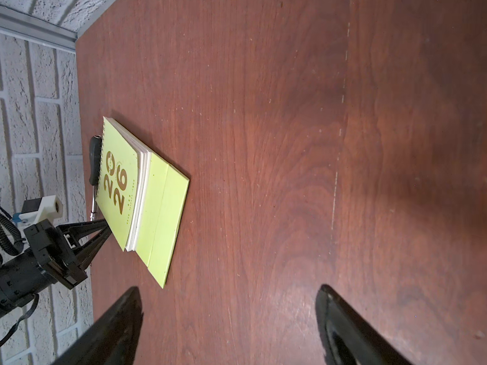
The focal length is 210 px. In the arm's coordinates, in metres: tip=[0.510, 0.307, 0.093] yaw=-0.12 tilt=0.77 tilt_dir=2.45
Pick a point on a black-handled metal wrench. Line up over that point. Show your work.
Black-handled metal wrench: pixel (95, 159)
Spot straight below the gripper: (299, 246)
Gap right in the image ≈ -0.366 m
Gap up in the image ≈ 0.060 m
Image right, in the arm's axes = (cos(yaw), sin(yaw)) = (cos(-0.12), sin(-0.12)) = (0.993, -0.120)
Image up, in the arm's axes = (-sin(yaw), cos(yaw)) = (0.120, 0.993)
Move = gap right × image right + gap up × image up = -0.366 × (0.993, -0.120) + 0.060 × (0.120, 0.993) = (-0.356, 0.103) m
New position = tip + move = (0.510, 0.307) + (-0.356, 0.103) = (0.154, 0.410) m
Distance to move = √((-0.356)² + 0.103²) = 0.371 m
Lined up before moving (within 0.02 m)? 0.371 ≥ 0.02, so no
